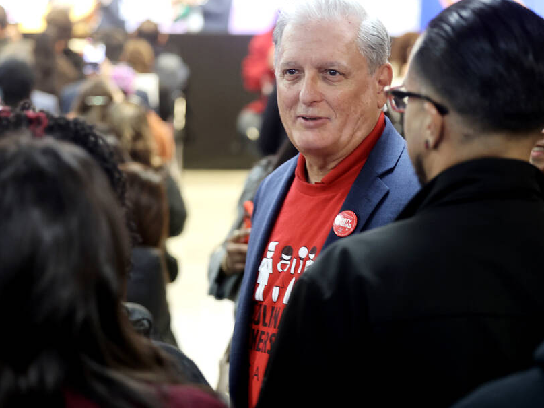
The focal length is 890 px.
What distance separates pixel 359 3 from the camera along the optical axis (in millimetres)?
2365

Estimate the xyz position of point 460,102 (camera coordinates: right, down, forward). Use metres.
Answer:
(0.31, -0.17, 1.48)

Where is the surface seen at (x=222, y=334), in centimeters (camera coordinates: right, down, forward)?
(-32, 84, 573)

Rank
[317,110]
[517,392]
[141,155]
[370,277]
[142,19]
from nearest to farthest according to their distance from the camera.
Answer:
[517,392]
[370,277]
[317,110]
[141,155]
[142,19]

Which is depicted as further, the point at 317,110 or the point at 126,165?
the point at 126,165

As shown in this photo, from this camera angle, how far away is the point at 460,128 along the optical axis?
1.50 meters

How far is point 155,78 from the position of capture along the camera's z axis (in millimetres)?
7949

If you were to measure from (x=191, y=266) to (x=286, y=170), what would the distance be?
198 inches

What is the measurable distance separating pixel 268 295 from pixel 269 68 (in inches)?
179

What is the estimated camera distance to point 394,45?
6.10m

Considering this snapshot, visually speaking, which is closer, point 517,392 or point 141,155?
point 517,392

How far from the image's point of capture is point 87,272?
1.17 m

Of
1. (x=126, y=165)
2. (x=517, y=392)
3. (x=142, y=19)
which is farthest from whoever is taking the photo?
(x=142, y=19)

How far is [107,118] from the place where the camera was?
4.74 meters

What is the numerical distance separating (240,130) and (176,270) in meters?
6.36

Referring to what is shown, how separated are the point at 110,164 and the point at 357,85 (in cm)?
69

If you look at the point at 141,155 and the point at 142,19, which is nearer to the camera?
the point at 141,155

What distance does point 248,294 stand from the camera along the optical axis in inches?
89.0

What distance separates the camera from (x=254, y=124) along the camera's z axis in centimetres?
981

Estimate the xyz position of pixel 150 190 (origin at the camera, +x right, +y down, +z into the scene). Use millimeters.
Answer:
(-470, -53, 3479)

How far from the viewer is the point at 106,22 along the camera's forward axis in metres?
11.5

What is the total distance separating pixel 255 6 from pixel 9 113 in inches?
411

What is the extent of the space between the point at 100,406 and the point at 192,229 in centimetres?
759
